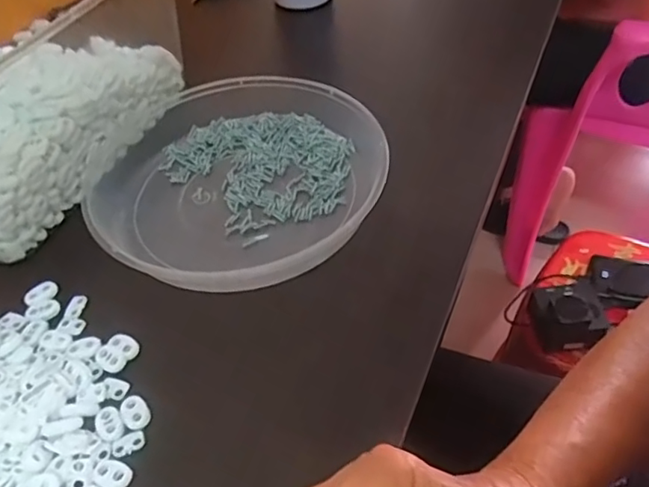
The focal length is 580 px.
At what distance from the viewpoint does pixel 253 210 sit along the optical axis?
47.0cm

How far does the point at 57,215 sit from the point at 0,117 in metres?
0.084

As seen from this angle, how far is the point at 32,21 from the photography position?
731 millimetres

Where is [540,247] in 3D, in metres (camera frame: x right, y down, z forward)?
(0.528, 0.009, 1.383)

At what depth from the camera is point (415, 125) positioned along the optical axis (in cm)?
96.8

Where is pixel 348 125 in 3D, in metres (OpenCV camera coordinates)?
(0.022, -0.105, 0.511)

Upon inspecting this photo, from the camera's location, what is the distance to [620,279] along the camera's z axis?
735 millimetres

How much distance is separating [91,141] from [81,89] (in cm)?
4.1

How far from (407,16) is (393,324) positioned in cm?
55.3

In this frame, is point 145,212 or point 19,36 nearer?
point 145,212

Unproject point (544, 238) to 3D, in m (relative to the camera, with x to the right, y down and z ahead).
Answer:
(0.535, -0.013, 1.373)

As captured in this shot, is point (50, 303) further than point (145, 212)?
No

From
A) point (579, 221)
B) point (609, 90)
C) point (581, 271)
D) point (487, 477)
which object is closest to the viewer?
point (487, 477)

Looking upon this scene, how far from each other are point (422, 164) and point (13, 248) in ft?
2.334

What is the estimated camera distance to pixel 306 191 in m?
0.480

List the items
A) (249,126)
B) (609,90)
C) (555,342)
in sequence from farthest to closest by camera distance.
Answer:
(609,90) > (555,342) > (249,126)

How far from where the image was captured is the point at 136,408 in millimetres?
356

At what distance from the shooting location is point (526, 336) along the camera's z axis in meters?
0.705

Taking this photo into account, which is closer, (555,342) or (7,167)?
(7,167)

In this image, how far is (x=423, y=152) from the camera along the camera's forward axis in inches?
39.32

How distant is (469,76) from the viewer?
891mm

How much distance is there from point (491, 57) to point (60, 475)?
0.781m

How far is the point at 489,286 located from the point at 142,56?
3.206 ft
